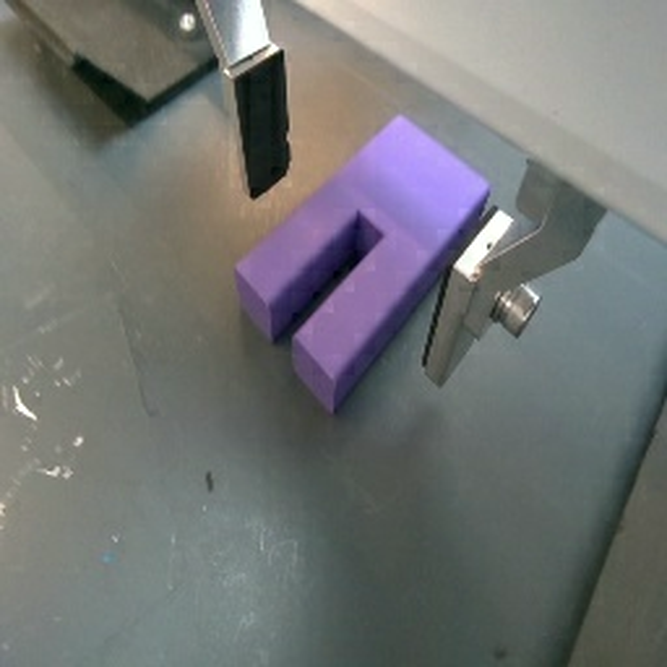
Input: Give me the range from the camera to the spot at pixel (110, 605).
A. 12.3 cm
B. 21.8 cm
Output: A
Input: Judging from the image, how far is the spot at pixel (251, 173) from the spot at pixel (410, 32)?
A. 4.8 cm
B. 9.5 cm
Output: B
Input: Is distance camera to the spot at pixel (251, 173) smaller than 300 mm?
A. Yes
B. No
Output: A
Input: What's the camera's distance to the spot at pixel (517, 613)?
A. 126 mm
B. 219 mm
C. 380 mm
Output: A
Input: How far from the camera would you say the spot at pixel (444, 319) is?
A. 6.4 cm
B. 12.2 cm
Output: B
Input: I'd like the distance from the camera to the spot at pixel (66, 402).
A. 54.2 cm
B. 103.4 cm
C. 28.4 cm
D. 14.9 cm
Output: D
